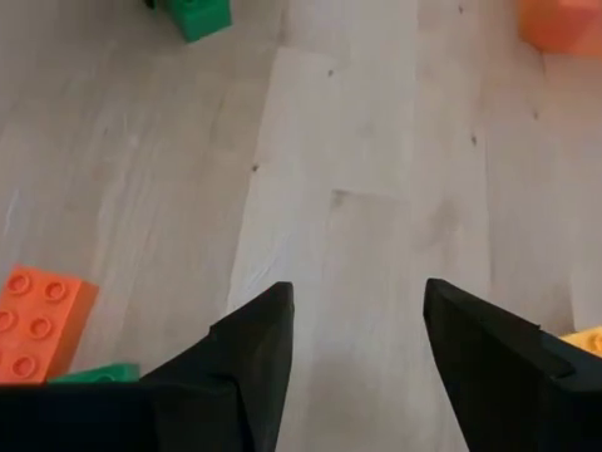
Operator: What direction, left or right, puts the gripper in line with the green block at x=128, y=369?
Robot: Left.
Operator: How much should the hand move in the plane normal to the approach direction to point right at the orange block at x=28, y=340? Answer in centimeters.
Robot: 14 centimeters to the left; 5 centimeters down.
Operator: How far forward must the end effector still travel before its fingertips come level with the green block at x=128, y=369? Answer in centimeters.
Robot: 5 centimeters.
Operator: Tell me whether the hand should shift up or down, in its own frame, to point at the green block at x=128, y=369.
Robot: Down.
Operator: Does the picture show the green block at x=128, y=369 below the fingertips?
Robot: Yes.
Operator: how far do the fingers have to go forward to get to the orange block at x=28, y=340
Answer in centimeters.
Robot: 5 centimeters.
